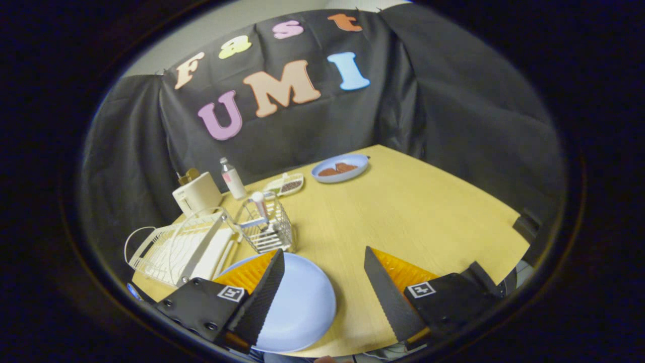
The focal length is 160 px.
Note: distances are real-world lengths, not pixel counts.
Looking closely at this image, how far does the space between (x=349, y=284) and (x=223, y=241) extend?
32.6 cm

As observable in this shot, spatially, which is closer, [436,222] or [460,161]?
[436,222]

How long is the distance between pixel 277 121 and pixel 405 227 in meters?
0.814

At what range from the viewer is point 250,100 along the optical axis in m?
0.700

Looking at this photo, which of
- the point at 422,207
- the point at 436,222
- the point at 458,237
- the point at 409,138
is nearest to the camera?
the point at 458,237

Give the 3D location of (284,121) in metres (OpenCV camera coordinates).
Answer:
(-0.220, -0.398, 0.785)

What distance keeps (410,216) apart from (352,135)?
64.8 cm

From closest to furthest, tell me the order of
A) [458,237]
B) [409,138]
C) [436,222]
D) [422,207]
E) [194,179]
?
1. [458,237]
2. [436,222]
3. [422,207]
4. [194,179]
5. [409,138]

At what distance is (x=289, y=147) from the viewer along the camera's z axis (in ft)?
2.810

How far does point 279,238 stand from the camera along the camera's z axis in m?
0.266

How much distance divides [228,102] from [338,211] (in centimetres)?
89.8

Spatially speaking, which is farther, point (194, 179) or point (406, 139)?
point (406, 139)

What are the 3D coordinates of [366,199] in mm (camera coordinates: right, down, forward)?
(90, 32, 372)

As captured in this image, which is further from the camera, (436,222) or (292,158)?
(292,158)

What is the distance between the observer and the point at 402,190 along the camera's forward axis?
0.365 metres

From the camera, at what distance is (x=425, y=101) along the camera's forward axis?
66.7 cm

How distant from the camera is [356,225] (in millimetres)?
300

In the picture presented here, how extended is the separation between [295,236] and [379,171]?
1.125 ft

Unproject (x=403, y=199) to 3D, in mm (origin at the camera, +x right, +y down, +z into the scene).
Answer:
(166, 29, 331)

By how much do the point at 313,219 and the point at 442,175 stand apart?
1.192 ft

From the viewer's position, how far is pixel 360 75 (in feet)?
2.181

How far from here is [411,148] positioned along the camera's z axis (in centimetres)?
79.0

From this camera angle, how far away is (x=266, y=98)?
2.331 ft
